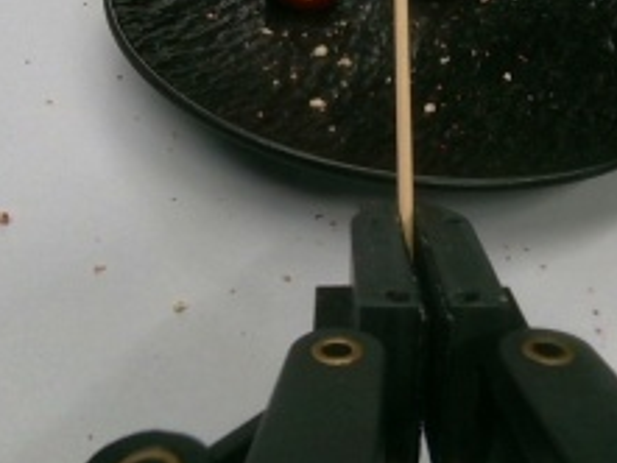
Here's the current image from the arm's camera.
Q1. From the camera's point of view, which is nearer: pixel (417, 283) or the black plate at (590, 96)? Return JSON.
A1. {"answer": "pixel (417, 283)"}

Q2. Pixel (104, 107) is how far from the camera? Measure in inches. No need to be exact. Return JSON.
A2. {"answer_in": 8}

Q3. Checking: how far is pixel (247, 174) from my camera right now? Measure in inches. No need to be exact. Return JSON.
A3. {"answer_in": 7}

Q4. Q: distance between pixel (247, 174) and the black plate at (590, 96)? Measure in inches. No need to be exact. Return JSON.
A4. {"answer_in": 4}

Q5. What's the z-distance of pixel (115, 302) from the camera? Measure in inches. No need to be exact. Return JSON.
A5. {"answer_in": 6}

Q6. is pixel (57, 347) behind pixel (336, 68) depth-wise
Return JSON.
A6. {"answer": false}

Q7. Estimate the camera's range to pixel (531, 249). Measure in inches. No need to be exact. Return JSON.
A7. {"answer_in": 6}

